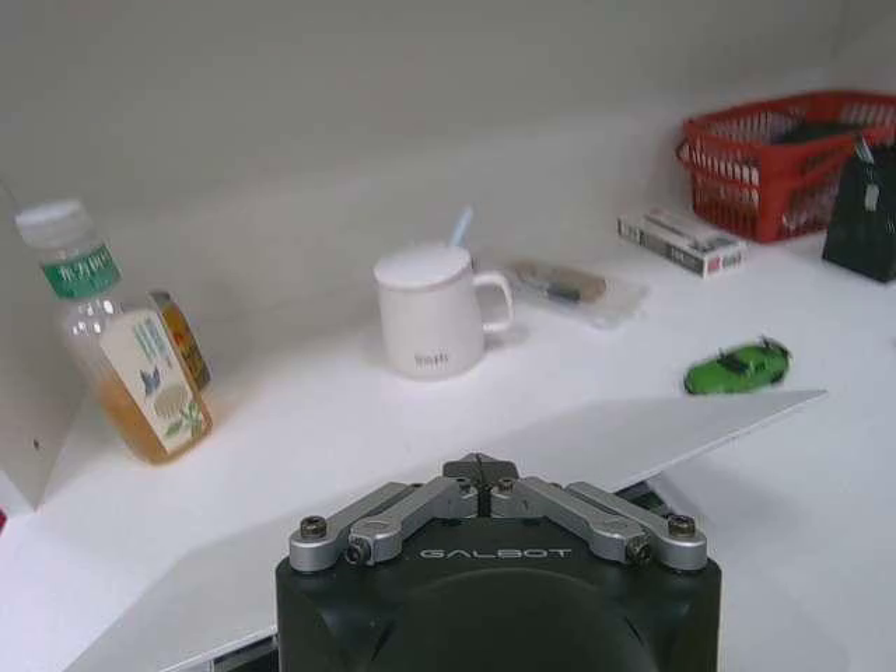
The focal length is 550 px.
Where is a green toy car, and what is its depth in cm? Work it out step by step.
Position in the image: (739, 367)
Endpoints: (685, 387), (791, 354)
Size in the image = sqrt((791 - 685)^2 + (387 - 354)^2) = 111 px
Real size ≈ 8.7 cm
Depth = focal length * real size / size in the image = 550 * 8.7 / 111 = 43.1 cm
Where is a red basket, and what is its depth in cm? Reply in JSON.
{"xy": [786, 163], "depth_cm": 55.8}
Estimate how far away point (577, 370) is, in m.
0.481
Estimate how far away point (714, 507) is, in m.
0.346
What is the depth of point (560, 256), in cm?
66.8
